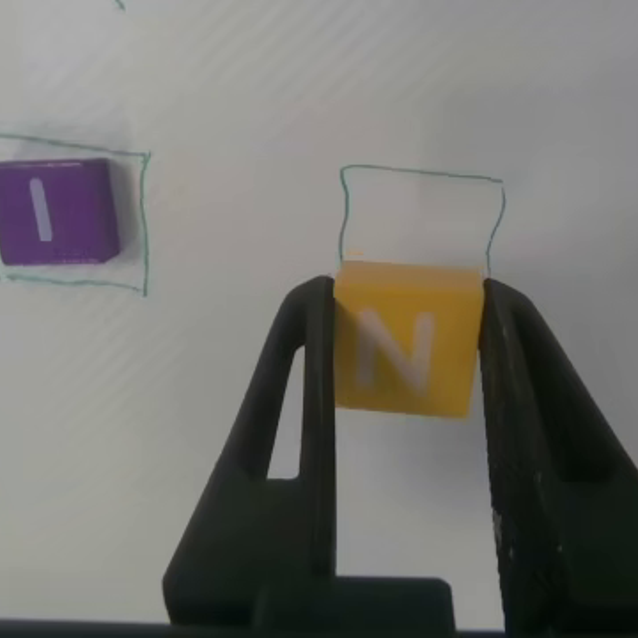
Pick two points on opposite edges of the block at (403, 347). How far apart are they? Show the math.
Physical size ≈ 3.3 cm
Edges: (398, 412), (411, 266)
Apparent size = √((411 − 398)² + (412 − 266)²) = 147 px
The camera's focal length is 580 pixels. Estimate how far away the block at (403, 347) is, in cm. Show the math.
Distance from the camera = focal length × physical size ÷ apparent size = 580 × 3.3 ÷ 147 = 13.0 cm
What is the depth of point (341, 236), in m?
0.18
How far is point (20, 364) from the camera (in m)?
0.19
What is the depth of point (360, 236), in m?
0.18
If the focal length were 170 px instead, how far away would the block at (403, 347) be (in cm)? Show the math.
Distance from the camera = focal length × physical size ÷ apparent size = 170 × 3.3 ÷ 147 = 3.8 cm
